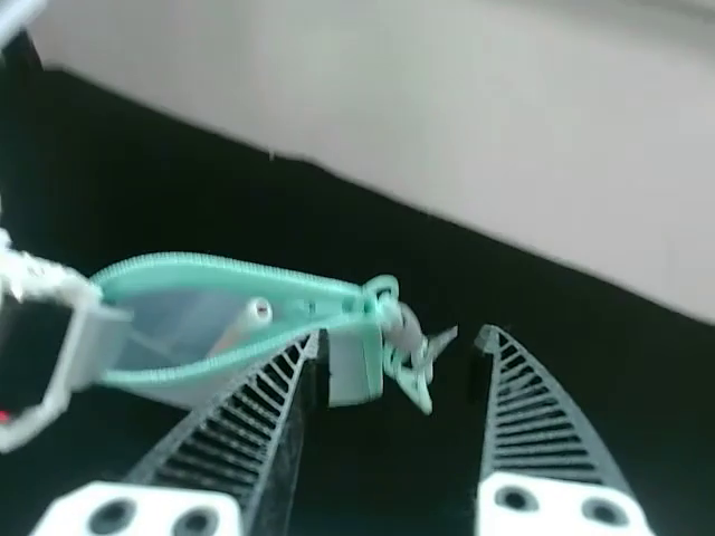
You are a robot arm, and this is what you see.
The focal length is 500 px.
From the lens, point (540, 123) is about 14.6in away.
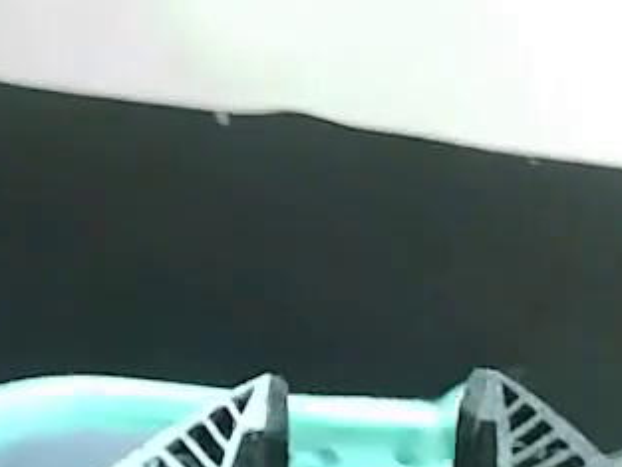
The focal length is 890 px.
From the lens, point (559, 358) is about 15.7in away.
